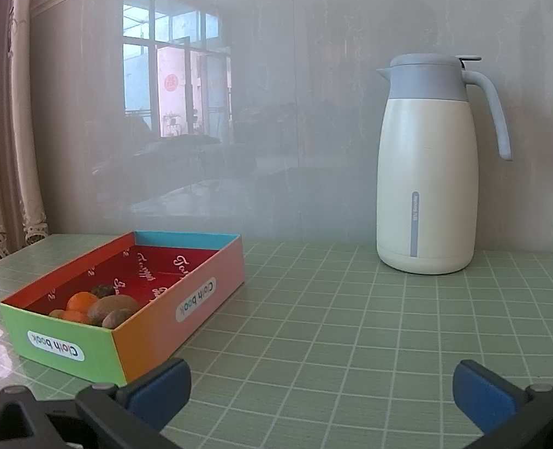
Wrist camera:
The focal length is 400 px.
Could you figure out which of the spot at [195, 52] and the cream thermos jug at [428, 169] is farther away?
A: the cream thermos jug at [428, 169]
B: the spot at [195, 52]
Answer:
B
Can you measure the spot at [116, 37] to the cream thermos jug at [428, 169]?
A: 127 cm
B: 63 cm
C: 180 cm
D: 89 cm
Answer:
B
Am I right that the spot at [424, 427] is closer to the camera than the spot at [551, 74], or not?
A: No
B: Yes
Answer:
B
distance camera the spot at [60, 240]
A: 583 cm
B: 147 cm
C: 293 cm
D: 74 cm
Answer:
D
Which one is closer to the lens, the spot at [116, 37] or the spot at [56, 333], in this image?
A: the spot at [56, 333]
B: the spot at [116, 37]
Answer:
A
The spot at [424, 427] and the spot at [56, 333]: distance?
A: 41 cm
B: 29 cm
Answer:
B
